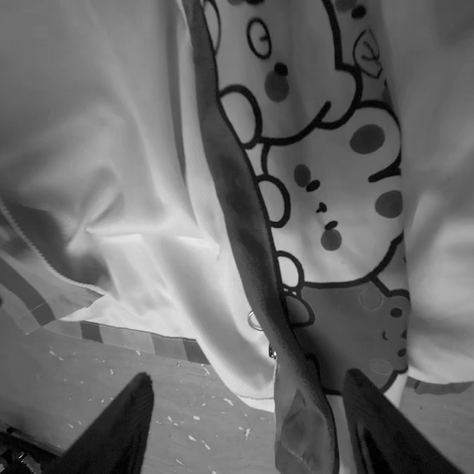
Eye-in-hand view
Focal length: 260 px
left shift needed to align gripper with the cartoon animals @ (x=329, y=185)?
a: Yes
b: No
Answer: b
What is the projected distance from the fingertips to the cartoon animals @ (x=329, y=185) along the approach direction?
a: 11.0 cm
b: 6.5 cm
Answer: b
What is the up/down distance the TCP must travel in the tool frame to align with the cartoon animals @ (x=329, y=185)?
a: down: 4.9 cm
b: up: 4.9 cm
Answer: b
